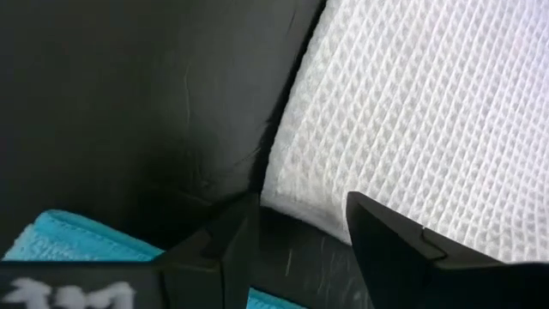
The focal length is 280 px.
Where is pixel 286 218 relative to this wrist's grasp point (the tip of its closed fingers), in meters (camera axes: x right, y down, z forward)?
(-0.006, 0.007, 0.006)

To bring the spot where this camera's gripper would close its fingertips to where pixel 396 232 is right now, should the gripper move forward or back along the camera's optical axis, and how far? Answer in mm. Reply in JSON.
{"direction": "back", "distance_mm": 39}

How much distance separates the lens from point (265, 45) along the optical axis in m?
0.116

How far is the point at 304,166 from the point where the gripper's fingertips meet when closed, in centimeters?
1.5

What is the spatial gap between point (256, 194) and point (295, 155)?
2.1 centimetres

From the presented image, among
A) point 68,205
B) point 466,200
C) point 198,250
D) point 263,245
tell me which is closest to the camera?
point 198,250

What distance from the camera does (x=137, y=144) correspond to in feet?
0.321

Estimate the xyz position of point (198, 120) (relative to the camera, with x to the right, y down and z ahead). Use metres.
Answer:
(-0.029, -0.014, 0.106)

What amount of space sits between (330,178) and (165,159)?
6.4 cm

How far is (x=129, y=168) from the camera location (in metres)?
0.097

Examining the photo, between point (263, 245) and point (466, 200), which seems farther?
point (466, 200)

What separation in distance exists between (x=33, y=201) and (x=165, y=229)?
0.135ft

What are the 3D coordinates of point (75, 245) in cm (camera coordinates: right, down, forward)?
(-6.0, 2.7, 8.3)

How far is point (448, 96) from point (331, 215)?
0.085 m

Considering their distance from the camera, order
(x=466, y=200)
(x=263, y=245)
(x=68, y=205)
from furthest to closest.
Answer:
(x=466, y=200) > (x=263, y=245) > (x=68, y=205)

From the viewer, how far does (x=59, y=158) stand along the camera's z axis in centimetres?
9.0

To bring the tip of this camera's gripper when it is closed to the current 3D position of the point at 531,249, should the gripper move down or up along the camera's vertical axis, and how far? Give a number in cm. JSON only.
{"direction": "down", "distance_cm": 3.0}

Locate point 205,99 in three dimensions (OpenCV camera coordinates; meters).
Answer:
(-0.027, -0.022, 0.107)

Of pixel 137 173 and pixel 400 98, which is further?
pixel 400 98

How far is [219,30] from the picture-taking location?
0.109m

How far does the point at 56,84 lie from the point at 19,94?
10 millimetres

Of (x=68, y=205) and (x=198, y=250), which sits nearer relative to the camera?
(x=198, y=250)

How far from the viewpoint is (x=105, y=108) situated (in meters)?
0.095

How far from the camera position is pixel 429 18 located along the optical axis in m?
0.133

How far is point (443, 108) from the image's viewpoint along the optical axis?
0.134 metres

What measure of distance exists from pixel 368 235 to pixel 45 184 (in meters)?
0.104

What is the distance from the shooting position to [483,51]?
0.144 m
